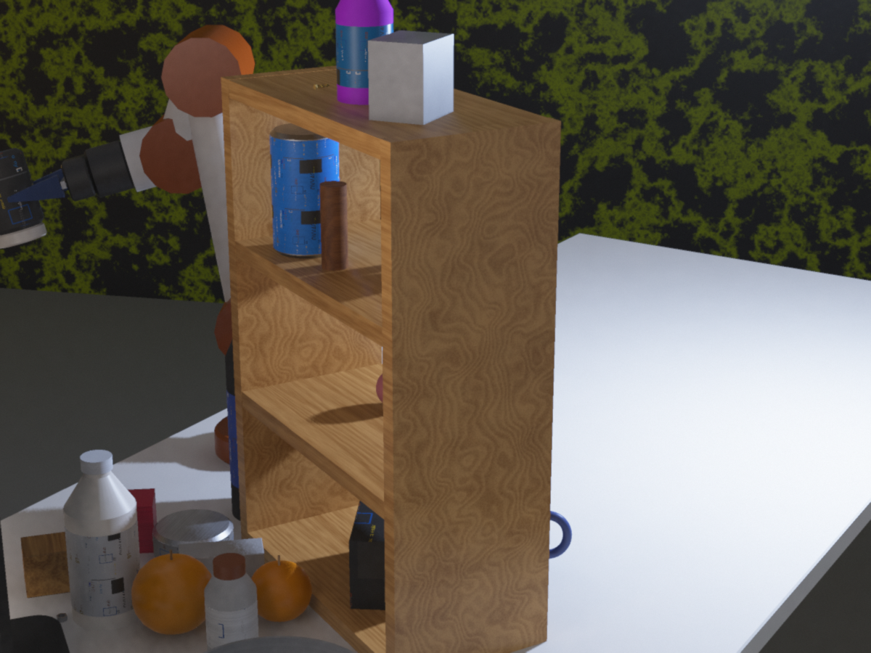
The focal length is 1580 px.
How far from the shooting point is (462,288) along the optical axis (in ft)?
4.422

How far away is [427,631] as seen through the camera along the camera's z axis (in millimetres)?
1437

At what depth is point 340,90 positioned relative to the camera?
1.427 m

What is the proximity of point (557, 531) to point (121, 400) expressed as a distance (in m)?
2.835

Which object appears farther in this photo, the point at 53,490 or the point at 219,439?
the point at 53,490

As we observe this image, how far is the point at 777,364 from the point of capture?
2.234 m

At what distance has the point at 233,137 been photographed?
5.105ft

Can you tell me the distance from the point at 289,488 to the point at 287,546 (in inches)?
2.78

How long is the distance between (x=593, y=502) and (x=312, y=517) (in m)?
0.325

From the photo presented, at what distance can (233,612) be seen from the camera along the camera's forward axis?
1.454m

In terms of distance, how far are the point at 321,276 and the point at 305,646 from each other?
339 millimetres

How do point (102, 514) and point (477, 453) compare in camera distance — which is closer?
point (477, 453)

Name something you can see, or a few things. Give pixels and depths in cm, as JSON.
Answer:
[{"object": "bottle", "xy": [230, 602], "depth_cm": 145.0}, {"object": "can", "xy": [299, 188], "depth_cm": 150.5}]

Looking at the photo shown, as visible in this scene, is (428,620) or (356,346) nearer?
(428,620)

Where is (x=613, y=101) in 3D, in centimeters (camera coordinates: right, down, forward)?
(53.2, -67.1, 471.5)

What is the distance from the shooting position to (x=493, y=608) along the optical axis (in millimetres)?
1470

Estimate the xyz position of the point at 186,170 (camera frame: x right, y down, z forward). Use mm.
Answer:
(-289, -182, 1835)

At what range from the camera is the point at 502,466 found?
4.681 feet
